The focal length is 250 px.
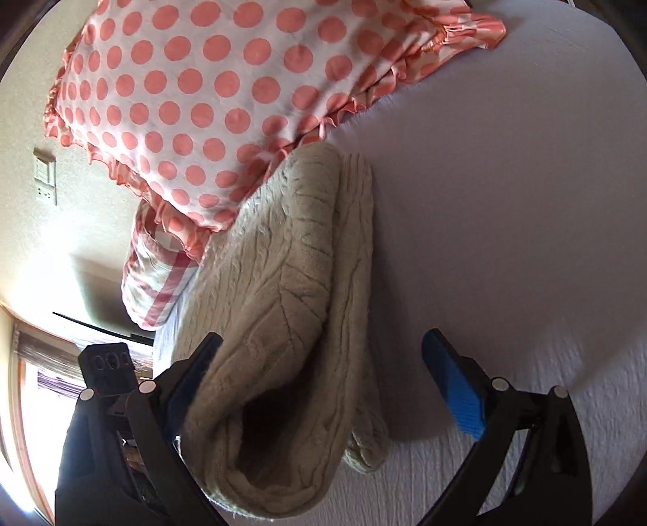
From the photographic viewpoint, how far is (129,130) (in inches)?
7.75

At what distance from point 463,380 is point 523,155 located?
4.68 inches

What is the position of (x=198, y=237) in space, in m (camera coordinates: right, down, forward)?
(-0.203, -0.042, 0.371)

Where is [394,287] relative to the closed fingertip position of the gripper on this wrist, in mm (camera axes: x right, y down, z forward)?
(39, -23, 6)

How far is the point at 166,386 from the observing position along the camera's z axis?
2.66 inches

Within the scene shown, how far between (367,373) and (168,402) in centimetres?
9.7

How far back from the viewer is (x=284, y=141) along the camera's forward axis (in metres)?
0.26

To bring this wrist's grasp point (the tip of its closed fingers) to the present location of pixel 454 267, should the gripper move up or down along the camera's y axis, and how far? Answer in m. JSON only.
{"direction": "up", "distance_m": 0.034}

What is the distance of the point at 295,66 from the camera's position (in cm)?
17.8

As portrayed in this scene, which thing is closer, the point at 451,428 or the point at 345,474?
the point at 451,428

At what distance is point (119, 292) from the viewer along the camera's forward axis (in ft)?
2.50

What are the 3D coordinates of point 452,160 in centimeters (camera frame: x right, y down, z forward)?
(7.9, -6.2, 12.9)

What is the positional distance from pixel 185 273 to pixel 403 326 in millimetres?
415

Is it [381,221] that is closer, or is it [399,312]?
[399,312]

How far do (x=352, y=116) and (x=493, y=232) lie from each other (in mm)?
188

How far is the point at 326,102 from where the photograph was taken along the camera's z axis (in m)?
0.22

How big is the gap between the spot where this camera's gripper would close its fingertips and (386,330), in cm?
3.4

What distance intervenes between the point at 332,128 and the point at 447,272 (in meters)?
0.20

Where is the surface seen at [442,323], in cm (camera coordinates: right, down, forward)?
(5.8, 2.9, 10.9)

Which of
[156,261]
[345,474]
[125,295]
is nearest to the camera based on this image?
[345,474]

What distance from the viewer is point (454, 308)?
0.349ft

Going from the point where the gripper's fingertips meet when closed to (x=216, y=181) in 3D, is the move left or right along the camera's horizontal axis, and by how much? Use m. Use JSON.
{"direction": "left", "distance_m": 0.129}

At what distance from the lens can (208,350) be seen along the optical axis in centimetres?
9.4

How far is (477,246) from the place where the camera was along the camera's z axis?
106 millimetres

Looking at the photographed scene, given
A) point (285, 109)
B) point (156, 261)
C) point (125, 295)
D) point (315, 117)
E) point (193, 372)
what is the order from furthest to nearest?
point (125, 295), point (156, 261), point (315, 117), point (285, 109), point (193, 372)

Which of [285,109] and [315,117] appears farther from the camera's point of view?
[315,117]

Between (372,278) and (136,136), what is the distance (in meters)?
0.30
